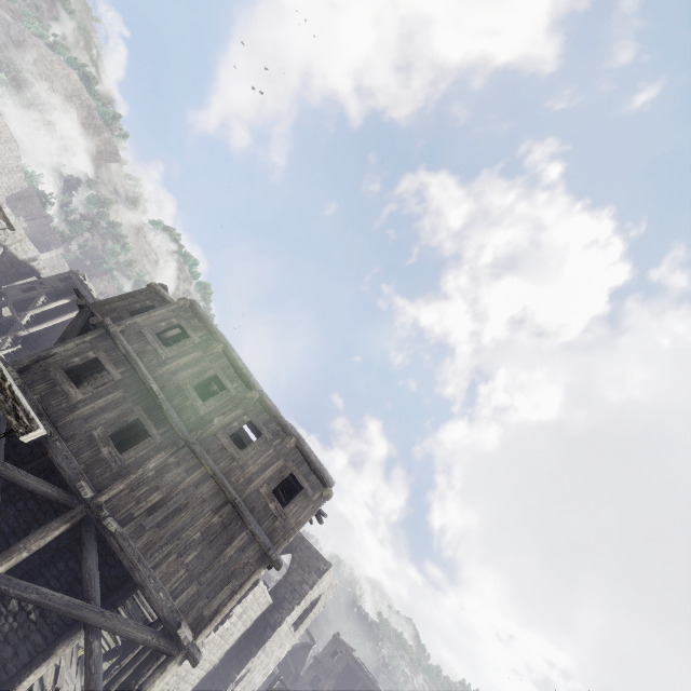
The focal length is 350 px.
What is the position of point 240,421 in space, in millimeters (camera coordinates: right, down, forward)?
(-3687, 2666, 12102)

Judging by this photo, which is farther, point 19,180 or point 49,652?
point 19,180

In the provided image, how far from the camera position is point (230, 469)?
11.4 meters

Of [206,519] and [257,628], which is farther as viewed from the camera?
[257,628]

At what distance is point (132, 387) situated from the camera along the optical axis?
439 inches

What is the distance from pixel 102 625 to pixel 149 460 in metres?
3.96

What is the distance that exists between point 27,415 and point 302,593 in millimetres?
27274

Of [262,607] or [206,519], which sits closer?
[206,519]

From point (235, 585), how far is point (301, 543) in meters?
19.6

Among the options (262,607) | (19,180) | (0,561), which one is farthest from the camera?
(19,180)

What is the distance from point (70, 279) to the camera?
3353 centimetres

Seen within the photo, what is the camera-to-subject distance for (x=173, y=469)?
1066 cm

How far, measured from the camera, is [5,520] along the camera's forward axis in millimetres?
10188

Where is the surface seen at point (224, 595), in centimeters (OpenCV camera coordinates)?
(-347, 714, 988)

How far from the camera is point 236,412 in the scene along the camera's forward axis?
12.2m

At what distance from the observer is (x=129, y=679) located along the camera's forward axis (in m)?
9.95

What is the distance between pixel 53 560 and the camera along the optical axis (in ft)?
33.7

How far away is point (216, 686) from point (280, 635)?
4512mm

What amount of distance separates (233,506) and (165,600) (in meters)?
2.72

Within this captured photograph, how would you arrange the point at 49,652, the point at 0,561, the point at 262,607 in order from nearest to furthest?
the point at 0,561
the point at 49,652
the point at 262,607

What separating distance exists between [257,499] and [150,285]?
403 inches

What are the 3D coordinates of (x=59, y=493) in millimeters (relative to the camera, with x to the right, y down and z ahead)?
(-7665, 3985, 9273)

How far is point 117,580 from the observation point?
35.1 feet
